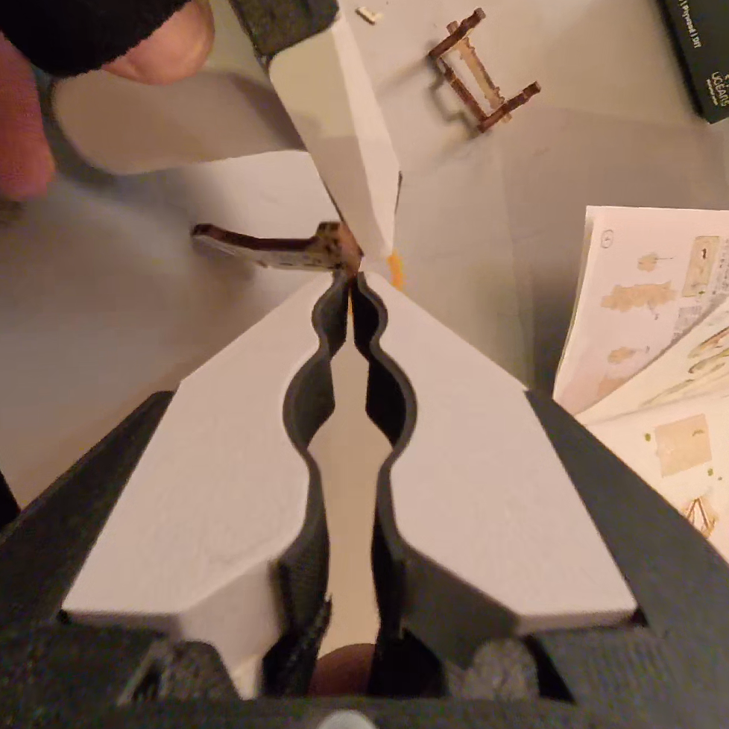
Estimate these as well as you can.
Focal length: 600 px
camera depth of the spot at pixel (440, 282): 214 millimetres
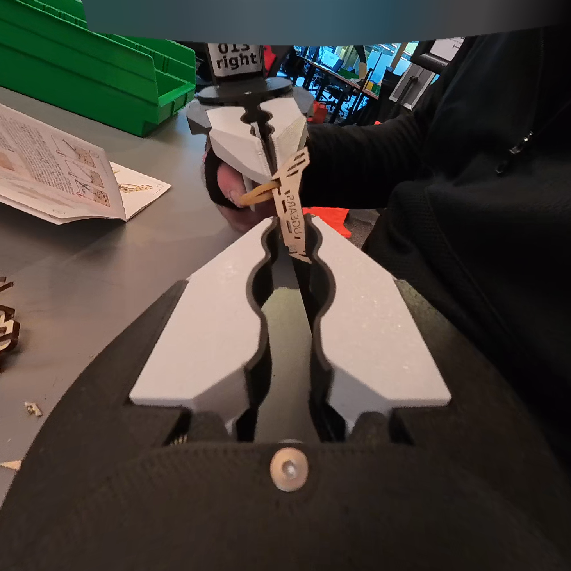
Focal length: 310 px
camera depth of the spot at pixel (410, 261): 259 millimetres
